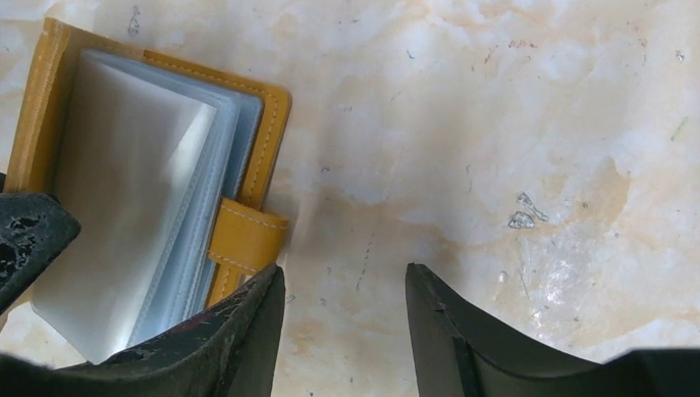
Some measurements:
At what distance from the camera does the point at <690, 43> appear?
A: 3 in
B: 1 in
C: 2 in
D: 5 in
D
Work out how far the point at <580, 23> is from the camera's viewpoint.
A: 5 in
B: 3 in
A
what is distance of the point at <425, 171> to the camera
A: 27 in
B: 6 in
C: 13 in
D: 3 in
B
I'd like the distance from the camera to the point at <358, 47>.
A: 3 in
B: 28 in
C: 13 in
D: 6 in
D
Kindly provide the distance between the point at <358, 47> and the point at <690, 43>. Round it.
4 in
Please report the distance between the lens and the point at <262, 224>.
A: 3 in
B: 6 in
B
camera to the point at <570, 346> distance pls
A: 36 in
B: 20 in
C: 11 in
D: 6 in
D
Give the depth of the point at <184, 148> relative to the camera. Round it.
5 in
